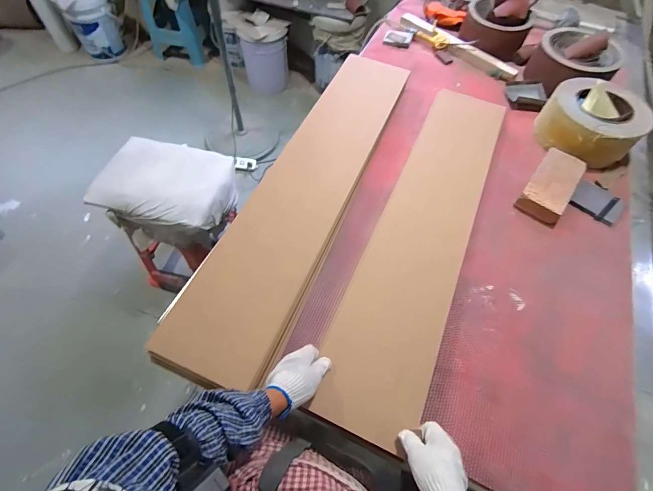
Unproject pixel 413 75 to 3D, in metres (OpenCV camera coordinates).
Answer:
(0.298, -0.585, 1.160)

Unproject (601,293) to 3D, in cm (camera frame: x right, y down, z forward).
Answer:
(61.9, 10.7, 75.9)

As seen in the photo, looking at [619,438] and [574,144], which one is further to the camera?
[574,144]

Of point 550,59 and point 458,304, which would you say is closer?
point 458,304

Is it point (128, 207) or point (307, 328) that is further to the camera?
point (128, 207)

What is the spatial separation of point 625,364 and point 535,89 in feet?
2.85

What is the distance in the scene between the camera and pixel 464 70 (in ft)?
3.87

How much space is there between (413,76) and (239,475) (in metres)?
1.20

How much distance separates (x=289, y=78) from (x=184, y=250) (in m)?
1.71

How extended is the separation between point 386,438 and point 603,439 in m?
0.41

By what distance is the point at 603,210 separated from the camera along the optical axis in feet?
2.81

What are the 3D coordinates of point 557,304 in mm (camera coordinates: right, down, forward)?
(514, 131, 749)

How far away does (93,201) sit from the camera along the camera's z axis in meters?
1.06

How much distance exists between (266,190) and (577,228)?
30.63 inches

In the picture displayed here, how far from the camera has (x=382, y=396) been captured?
1.975 feet

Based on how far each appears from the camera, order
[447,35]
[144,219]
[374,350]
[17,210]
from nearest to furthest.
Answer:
[374,350]
[144,219]
[447,35]
[17,210]

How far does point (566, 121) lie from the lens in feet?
3.06

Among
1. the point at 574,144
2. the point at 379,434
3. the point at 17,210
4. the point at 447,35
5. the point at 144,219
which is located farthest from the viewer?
the point at 17,210

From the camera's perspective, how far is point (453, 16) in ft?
4.18

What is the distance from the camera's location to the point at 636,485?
0.59 metres

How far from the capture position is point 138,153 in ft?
3.81

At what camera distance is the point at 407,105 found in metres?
1.07

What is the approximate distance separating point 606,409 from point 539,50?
3.556ft
